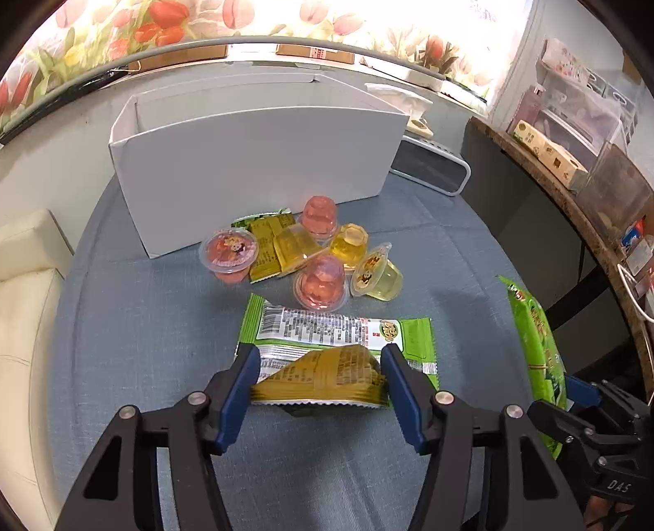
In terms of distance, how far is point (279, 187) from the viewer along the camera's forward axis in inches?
8.91

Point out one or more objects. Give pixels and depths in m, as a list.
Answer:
- yellow-brown triangular snack packet (326, 379): 0.088 m
- green seaweed packet (338, 333): 0.173 m
- open white box (252, 170): 0.196 m
- blue-grey table (153, 327): 0.160 m

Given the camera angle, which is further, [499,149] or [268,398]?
[499,149]

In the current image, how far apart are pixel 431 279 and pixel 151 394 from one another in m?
0.271

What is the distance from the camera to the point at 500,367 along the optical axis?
0.644ft

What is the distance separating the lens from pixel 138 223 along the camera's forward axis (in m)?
0.164

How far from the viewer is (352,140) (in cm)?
22.9

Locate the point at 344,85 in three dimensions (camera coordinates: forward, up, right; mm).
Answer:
(298, 260, 26)

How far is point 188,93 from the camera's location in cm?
24.7

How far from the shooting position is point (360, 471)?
0.416 feet

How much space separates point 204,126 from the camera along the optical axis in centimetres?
14.2

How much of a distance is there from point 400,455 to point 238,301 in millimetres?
171

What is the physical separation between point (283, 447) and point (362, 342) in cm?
9.1

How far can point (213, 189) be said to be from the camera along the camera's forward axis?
0.187 meters

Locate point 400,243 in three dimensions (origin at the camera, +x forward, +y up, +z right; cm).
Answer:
(27.5, 2.5, 8.2)

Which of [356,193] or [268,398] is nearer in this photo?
[268,398]

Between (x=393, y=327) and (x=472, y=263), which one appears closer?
(x=393, y=327)

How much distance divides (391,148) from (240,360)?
267 mm
